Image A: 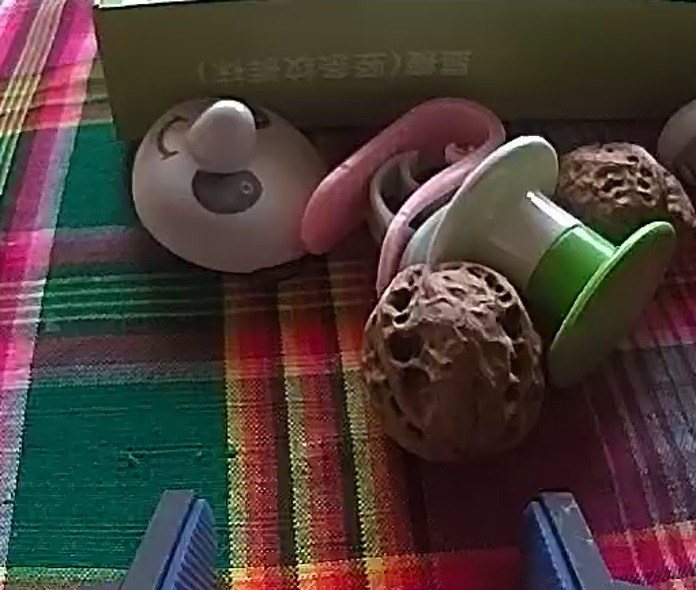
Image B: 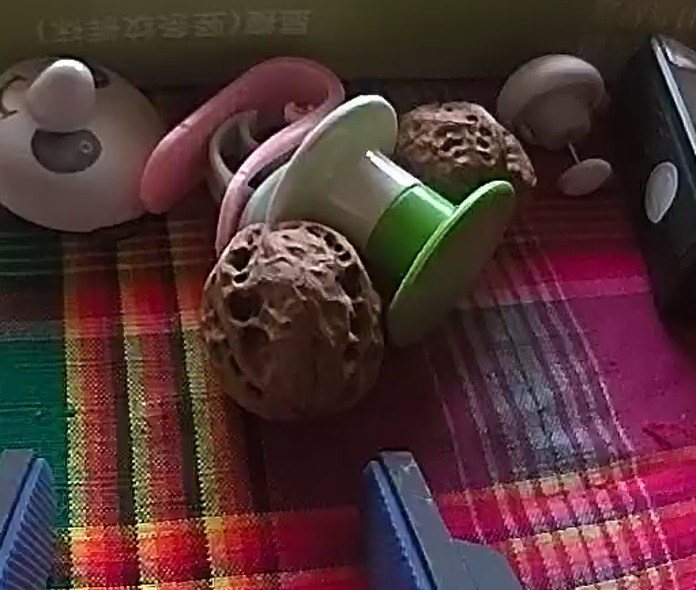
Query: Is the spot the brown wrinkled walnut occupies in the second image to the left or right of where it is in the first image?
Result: left
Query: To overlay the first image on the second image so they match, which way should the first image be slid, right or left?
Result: left
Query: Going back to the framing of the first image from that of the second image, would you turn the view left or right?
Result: left
